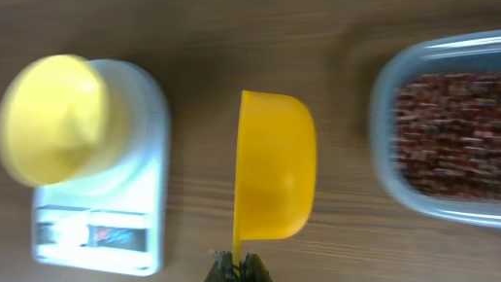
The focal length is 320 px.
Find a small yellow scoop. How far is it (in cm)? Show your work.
Pixel: (277, 142)
Edges: (236, 177), (314, 182)
Apparent size = √((314 - 236)² + (182 - 177)²) = 78 px
True size ≈ 2.7 cm
Depth = focal length × true size / apparent size = 320 × 2.7 / 78 = 11.1 cm
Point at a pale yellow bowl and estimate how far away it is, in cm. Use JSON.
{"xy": [63, 130], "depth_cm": 32.9}
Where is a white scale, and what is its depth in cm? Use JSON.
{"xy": [97, 212], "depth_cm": 32.7}
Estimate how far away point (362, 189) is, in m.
0.277
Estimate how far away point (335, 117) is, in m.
0.293
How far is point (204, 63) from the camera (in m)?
0.341
